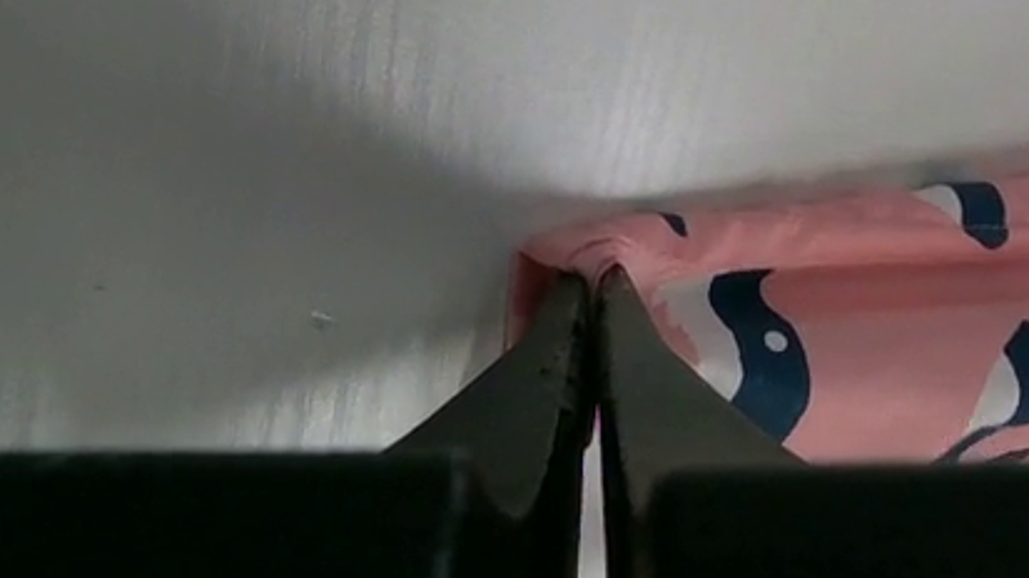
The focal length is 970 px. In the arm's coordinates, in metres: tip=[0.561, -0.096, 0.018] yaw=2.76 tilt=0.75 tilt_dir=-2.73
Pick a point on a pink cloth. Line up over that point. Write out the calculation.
Pink cloth: at (965, 310)
Spot straight below the gripper: (583, 269)
Error right in the image ~ 0.077 m
Error up in the image ~ -0.025 m
Image right, in the arm's axes = (cos(yaw), sin(yaw)) = (cos(2.76), sin(2.76)) = (-0.928, 0.372)
Image up, in the arm's axes = (-sin(yaw), cos(yaw)) = (-0.372, -0.928)
Move = error right * image right + error up * image up = 0.077 * (-0.928, 0.372) + (-0.025) * (-0.372, -0.928) = (-0.062, 0.052) m
Goal = tip + move = (0.561, -0.096) + (-0.062, 0.052) = (0.499, -0.044) m
Length of the move = sqrt((-0.062)**2 + 0.052**2) = 0.081 m
Lined up already (within 0.02 m)? 0.081 >= 0.02, so no
